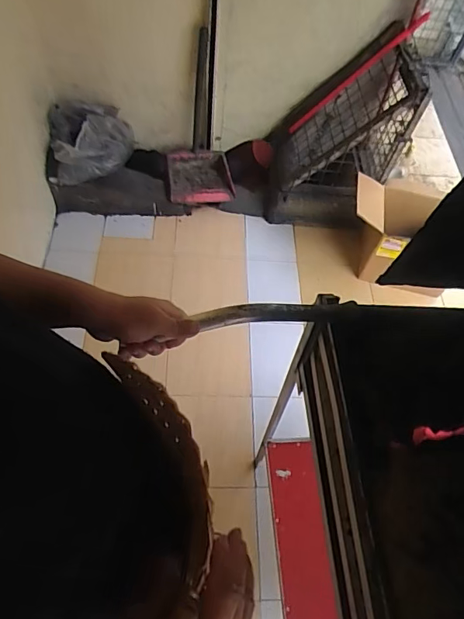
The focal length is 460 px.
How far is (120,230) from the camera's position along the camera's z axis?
73.57 inches

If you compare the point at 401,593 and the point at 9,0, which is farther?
the point at 9,0

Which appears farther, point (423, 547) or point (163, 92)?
point (163, 92)

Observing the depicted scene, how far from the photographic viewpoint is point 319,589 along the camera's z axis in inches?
43.92

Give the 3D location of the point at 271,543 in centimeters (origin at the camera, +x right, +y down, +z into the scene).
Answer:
(11.5, 68.6, 135.2)

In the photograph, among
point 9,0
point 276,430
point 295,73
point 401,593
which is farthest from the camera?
point 295,73

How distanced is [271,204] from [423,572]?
61.37 inches

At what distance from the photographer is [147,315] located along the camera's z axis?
587mm

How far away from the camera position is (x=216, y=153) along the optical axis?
1955 millimetres

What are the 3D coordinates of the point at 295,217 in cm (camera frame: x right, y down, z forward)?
(26.7, -38.8, 194.5)

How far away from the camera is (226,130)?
6.373 ft

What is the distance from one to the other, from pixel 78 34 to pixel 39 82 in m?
0.235

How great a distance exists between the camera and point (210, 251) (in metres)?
2.003

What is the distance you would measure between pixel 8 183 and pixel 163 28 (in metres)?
0.790

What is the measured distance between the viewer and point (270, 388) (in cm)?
159.2

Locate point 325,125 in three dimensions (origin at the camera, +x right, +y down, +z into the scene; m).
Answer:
(0.374, -0.738, 1.846)

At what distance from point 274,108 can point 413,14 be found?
1.912 feet

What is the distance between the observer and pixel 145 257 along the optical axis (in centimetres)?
186.8

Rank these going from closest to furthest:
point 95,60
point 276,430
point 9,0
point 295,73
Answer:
point 276,430 < point 9,0 < point 95,60 < point 295,73

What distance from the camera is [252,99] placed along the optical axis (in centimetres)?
189.0

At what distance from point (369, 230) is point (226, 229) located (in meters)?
0.601

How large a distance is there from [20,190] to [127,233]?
1.382ft
